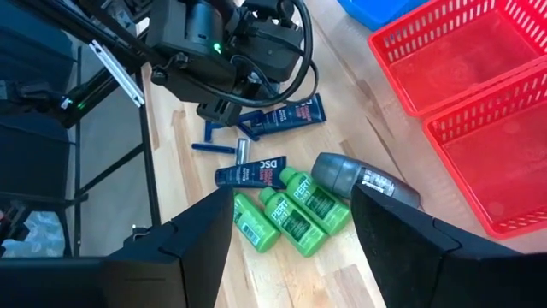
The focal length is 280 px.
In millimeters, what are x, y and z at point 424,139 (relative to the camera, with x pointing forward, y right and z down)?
(305, 168, -15)

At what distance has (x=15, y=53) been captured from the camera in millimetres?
2404

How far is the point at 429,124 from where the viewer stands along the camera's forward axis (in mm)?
257

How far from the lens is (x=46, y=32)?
2719 mm

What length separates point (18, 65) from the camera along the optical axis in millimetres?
2383

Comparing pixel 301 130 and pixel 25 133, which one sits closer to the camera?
pixel 301 130

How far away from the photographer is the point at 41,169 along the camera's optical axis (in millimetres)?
2058

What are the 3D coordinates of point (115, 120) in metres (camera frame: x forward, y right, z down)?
(2.176, -1.227, -0.259)

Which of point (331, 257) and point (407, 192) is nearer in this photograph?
point (407, 192)

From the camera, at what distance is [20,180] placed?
191.0 centimetres

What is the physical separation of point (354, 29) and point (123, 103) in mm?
2221

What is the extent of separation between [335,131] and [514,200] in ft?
0.624

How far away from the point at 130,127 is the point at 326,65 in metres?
2.000

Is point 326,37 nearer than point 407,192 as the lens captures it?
No

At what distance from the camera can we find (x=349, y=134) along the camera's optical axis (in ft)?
1.143

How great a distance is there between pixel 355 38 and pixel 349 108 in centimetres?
10.7

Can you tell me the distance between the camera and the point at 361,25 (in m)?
0.387

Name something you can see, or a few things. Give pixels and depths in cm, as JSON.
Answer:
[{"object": "green bottles", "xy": [291, 213], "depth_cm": 32.9}]
